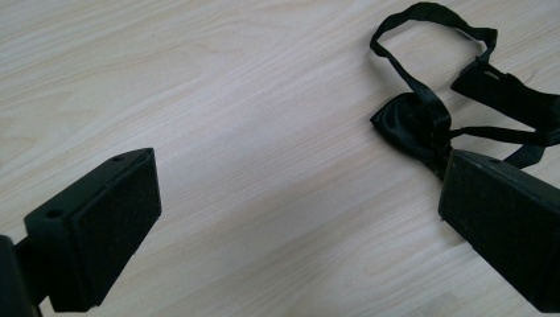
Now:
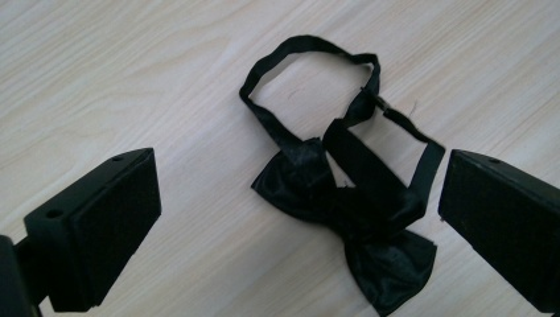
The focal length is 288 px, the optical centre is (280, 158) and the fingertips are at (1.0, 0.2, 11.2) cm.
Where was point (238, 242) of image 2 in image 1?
[347, 168]
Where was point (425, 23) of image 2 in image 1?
[535, 17]
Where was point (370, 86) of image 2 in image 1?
[485, 56]
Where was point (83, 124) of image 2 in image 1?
[214, 41]
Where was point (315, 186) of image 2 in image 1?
[439, 125]
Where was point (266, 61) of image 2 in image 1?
[397, 17]
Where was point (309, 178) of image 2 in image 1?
[436, 117]
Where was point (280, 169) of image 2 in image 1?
[399, 110]
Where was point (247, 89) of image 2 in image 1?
[377, 36]
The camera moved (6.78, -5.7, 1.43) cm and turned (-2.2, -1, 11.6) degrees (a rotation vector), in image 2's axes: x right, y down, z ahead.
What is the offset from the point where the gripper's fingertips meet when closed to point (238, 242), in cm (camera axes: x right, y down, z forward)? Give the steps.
Match in image 1: (347, 168)
Lens distortion: small
Without the rotation = (347, 168) rotated by (2.2, 1, -11.6) degrees = (352, 143)
Shift in x = 352 − 238 = 114 px
Pixels from centre = 352 − 280 = 72 px
Depth = (focal length × move right − pixels from centre × move ahead) / shift = (288 × 6.78 − 72 × 1.43) / 114 = (1952.64 − 102.96) / 114 = 1849.68 / 114 = 16.2 cm
Right of the camera = (x − centre x) × depth / focal length = (238 − 280) × 16.2 / 288 = -2.4 cm
Down from the camera = (y − centre y) × depth / focal length = (242 − 158) × 16.2 / 288 = 4.7 cm
From the fingertips = (right, down, depth) − fingertips = (-2.4, 4.7, 16.2) − (1.0, 0.2, 11.2) = (-3.4, 4.5, 5.0) cm
Between the fingers? no
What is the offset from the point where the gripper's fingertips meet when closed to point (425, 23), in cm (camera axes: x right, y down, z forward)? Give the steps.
Match in image 1: (535, 17)
Lens distortion: small
Without the rotation = (535, 17) rotated by (2.2, 1, -11.6) degrees = (514, -50)
Shift in x = 514 − 425 = 89 px
Pixels from centre = 514 − 280 = 234 px
Depth = (focal length × move right − pixels from centre × move ahead) / shift = (288 × 6.78 − 234 × 1.43) / 89 = (1952.64 − 334.62) / 89 = 1618.02 / 89 = 18.2 cm
Right of the camera ≈ 9.3 cm
Down from the camera ≈ -8.7 cm
From the fingertips = (right, down, depth) − fingertips = (9.3, -8.7, 18.2) − (1.0, 0.2, 11.2) = (8.3, -8.9, 7.0) cm
Between the fingers? no
